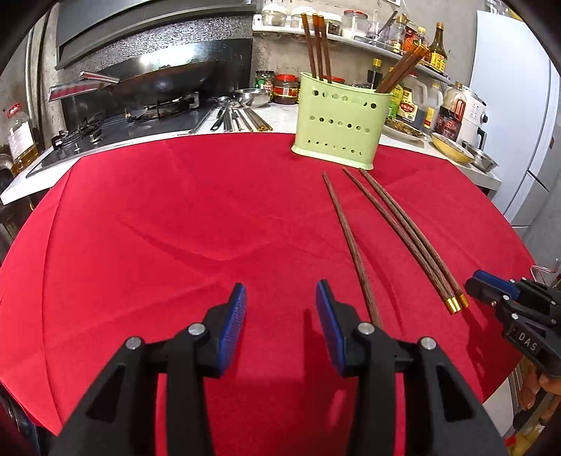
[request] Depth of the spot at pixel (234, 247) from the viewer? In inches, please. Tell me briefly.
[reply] 7.5 in or so.
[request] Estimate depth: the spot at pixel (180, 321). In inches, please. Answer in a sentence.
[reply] It's 5.4 in away.
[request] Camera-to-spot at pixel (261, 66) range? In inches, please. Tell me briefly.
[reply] 24.2 in, roughly.
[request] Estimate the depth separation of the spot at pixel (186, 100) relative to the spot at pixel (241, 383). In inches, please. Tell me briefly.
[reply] By about 15.6 in.
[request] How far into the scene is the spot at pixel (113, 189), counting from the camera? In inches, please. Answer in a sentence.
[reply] It's about 9.6 in away.
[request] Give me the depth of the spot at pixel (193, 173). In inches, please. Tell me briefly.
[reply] Roughly 10.8 in from the viewpoint.
